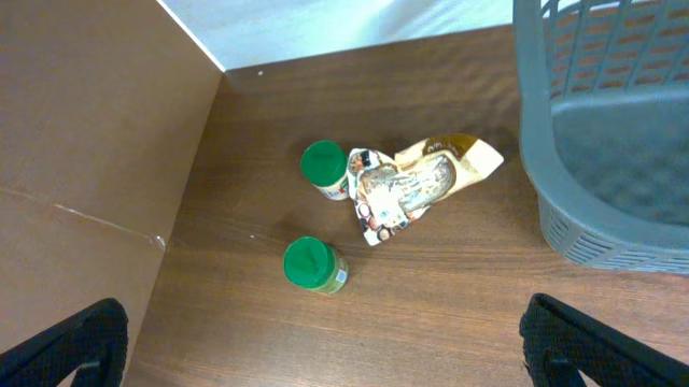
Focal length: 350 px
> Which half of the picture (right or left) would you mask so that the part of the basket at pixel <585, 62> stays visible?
left
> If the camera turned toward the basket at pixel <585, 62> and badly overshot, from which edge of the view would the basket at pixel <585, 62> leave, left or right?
left
